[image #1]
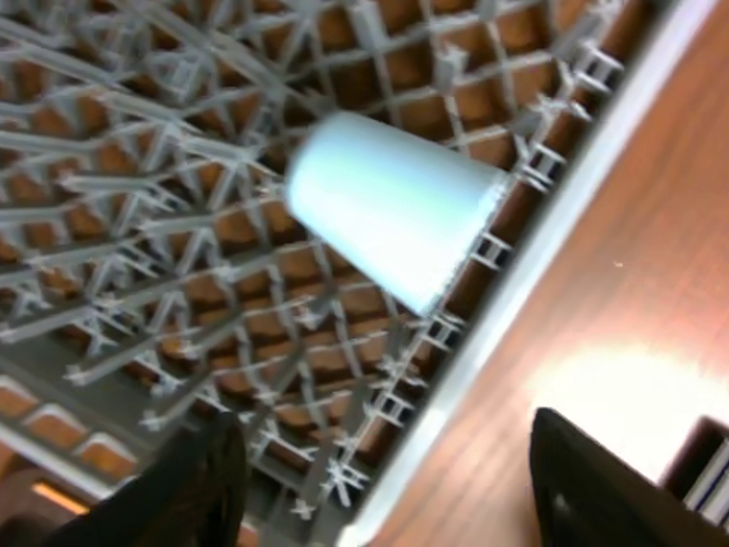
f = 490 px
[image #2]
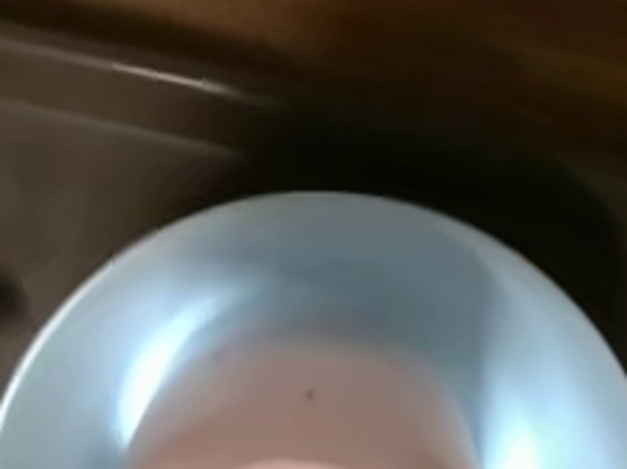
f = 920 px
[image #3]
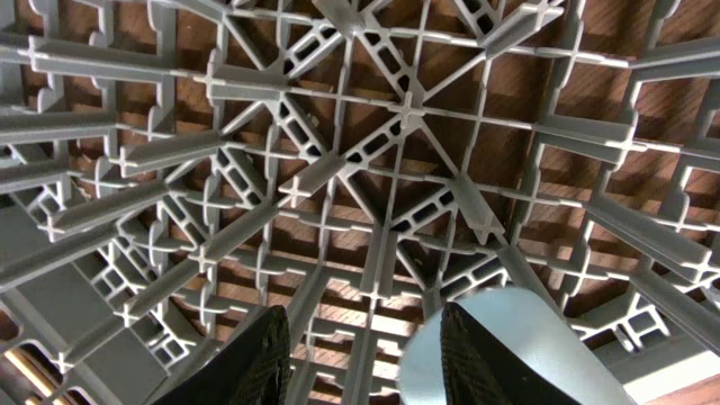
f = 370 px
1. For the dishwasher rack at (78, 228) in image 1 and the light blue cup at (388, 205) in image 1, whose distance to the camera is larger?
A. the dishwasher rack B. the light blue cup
A. the dishwasher rack
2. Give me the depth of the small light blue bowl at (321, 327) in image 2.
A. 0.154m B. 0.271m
A. 0.154m
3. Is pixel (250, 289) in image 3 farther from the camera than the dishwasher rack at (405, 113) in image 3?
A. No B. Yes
B. Yes
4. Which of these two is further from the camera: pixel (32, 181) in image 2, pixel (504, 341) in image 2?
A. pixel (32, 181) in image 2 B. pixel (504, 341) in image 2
A. pixel (32, 181) in image 2
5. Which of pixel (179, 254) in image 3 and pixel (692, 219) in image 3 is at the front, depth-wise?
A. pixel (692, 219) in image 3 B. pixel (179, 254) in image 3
A. pixel (692, 219) in image 3
